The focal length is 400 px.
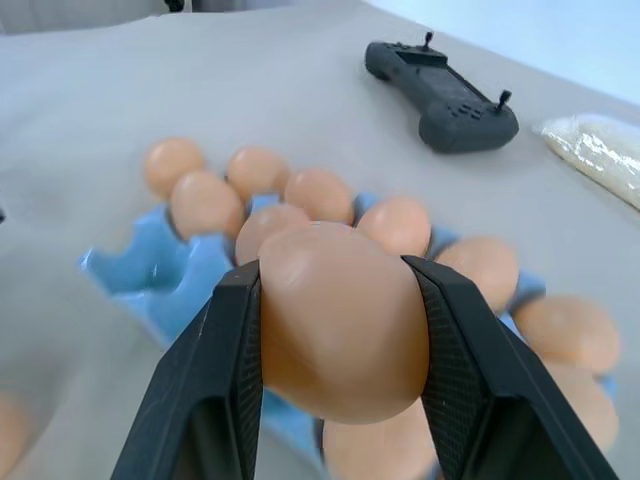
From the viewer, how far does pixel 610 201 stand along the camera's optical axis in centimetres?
33.3

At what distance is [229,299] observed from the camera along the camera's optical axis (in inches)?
2.89

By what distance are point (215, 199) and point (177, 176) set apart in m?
0.062

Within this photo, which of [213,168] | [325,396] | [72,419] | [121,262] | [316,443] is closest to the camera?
[325,396]

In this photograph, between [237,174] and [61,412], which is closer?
[61,412]

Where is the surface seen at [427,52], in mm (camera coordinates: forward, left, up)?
(479, -138, 226)

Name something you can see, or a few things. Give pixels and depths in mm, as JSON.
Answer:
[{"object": "held egg", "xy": [338, 319], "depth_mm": 76}]

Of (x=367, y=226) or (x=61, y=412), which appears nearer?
(x=61, y=412)

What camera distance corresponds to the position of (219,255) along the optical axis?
21.8cm

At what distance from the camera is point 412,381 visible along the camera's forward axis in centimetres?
7.7

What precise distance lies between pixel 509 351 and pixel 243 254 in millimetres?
164

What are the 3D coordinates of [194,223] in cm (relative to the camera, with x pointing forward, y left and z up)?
(23.2, 7.0, 0.8)

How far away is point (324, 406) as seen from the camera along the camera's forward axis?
78 mm

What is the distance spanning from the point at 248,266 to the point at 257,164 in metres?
0.181

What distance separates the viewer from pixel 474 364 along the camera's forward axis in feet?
0.197

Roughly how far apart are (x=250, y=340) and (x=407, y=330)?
3.1 centimetres

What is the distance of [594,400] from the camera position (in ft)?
0.528

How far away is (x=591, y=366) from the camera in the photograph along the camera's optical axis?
0.575 ft
